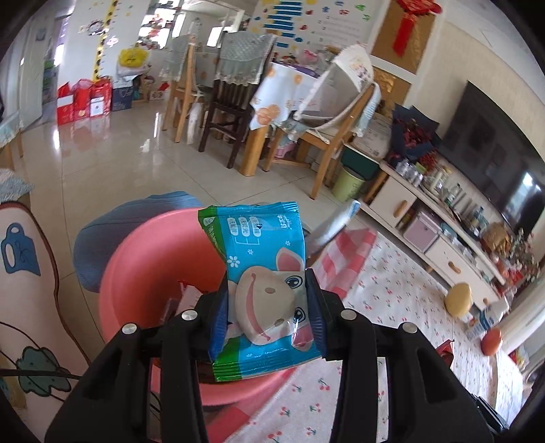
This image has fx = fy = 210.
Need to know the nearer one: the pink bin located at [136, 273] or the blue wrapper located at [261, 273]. the blue wrapper
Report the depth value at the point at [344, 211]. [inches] roughly 17.5 in
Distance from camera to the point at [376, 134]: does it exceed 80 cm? yes
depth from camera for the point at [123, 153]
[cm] roughly 123.6 cm
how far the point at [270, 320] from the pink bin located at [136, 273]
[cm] roughly 18.6 cm
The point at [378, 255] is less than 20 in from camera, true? yes
